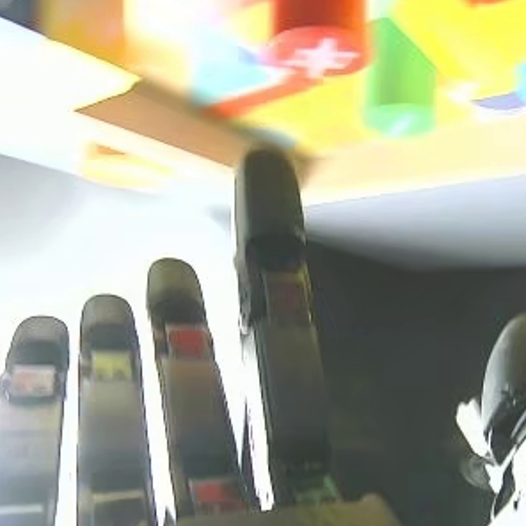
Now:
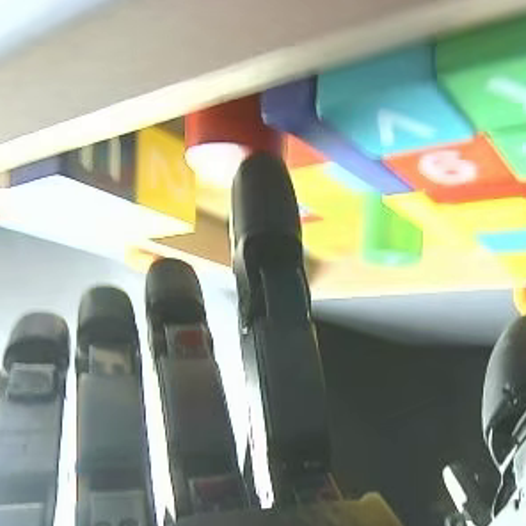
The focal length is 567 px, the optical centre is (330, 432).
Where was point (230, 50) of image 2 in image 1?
out of view
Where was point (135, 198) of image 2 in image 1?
[46, 27]
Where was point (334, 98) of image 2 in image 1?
out of view
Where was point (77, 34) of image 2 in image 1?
out of view
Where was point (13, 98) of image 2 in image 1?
out of view
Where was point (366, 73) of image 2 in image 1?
out of view
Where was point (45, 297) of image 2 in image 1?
out of view
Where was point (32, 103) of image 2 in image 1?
out of view
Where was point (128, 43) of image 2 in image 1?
out of view
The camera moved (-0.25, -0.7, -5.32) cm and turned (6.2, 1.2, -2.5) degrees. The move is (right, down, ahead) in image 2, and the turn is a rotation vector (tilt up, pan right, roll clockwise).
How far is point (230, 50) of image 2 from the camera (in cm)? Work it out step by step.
Match in image 1: out of view, so can't triangulate
Depth by eye ≈ 13.2 cm
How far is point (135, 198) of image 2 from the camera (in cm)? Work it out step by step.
Match in image 1: (46, 27)
Lens distortion: too large to triangulate
Depth by eye ≈ 20.5 cm
